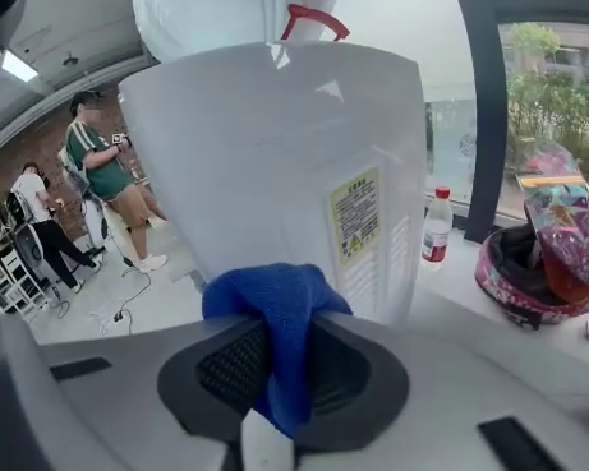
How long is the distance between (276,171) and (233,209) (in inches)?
1.24

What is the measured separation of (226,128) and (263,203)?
0.044 meters

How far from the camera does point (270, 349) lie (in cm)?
9.6

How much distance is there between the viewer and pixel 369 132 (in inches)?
5.23

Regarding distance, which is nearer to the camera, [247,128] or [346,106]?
[247,128]

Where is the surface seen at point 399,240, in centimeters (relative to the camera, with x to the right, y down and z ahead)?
(12.9, 0.8, 22.2)

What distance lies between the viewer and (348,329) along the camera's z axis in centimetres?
8.0

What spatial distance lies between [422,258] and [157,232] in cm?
295.7

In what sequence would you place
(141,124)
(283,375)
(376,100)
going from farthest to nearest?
(376,100) > (283,375) > (141,124)

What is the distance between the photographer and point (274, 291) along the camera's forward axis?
0.097 m

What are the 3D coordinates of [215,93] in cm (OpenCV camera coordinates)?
(-3.6, -6.3, 7.0)

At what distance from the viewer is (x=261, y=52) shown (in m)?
0.071

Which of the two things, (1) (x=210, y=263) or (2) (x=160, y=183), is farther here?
(1) (x=210, y=263)

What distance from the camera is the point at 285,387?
0.320 ft

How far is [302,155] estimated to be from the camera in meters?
0.106

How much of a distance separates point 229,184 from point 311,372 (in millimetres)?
109

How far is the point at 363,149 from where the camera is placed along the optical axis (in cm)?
13.5

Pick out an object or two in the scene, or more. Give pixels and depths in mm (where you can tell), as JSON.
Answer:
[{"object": "label", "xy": [354, 216], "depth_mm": 154}, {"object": "blue cloth", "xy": [276, 312], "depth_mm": 94}, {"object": "water dispenser", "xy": [267, 172]}]
